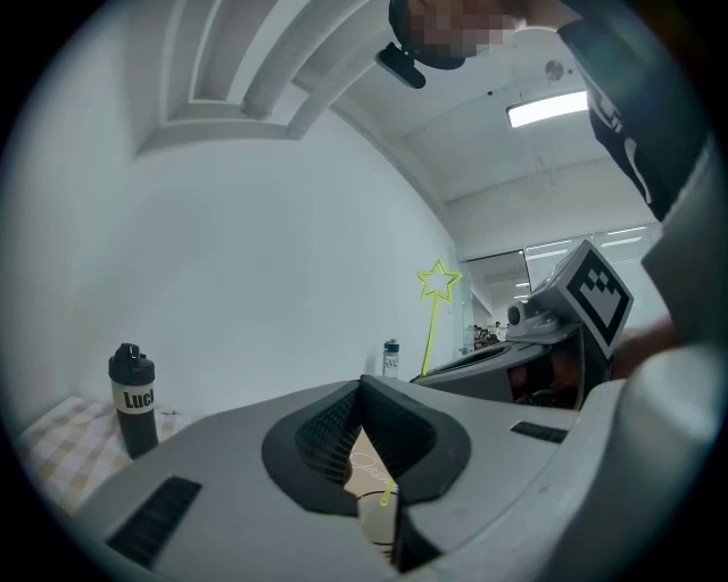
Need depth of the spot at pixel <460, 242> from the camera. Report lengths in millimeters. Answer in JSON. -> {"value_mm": 2706}
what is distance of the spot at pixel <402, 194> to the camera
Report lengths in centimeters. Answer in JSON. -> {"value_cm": 129}
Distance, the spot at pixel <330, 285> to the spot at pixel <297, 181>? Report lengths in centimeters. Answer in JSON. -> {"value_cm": 47}
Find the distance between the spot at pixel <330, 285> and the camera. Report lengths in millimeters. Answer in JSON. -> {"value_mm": 689}
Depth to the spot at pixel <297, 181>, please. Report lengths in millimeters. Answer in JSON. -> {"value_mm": 629}
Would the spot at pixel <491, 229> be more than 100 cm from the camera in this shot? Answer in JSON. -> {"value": true}
